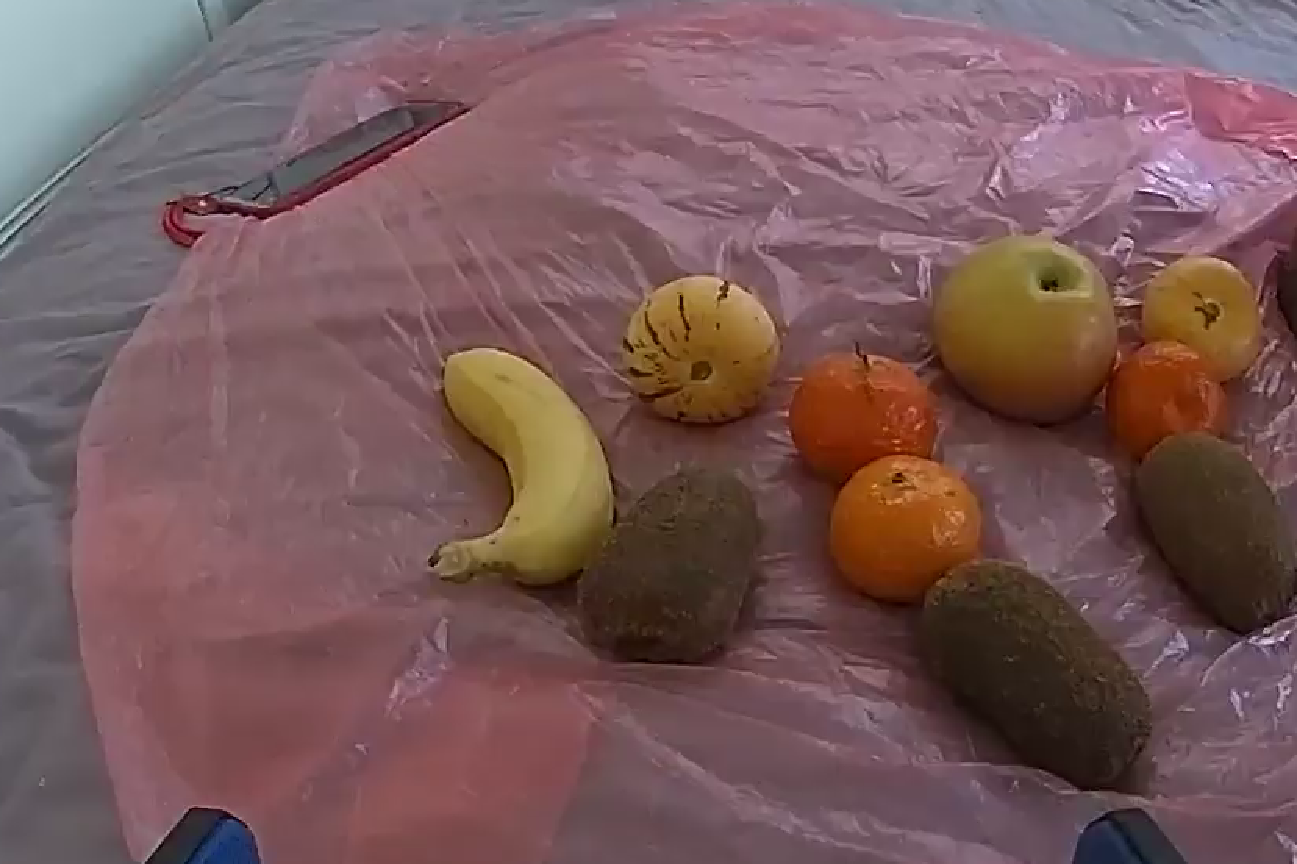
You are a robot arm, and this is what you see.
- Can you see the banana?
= yes
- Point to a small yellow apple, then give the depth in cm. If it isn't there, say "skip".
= column 1202, row 313, 32 centimetres
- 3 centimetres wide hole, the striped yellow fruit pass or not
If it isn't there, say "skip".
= no
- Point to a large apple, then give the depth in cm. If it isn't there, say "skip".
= column 1025, row 325, 30 centimetres
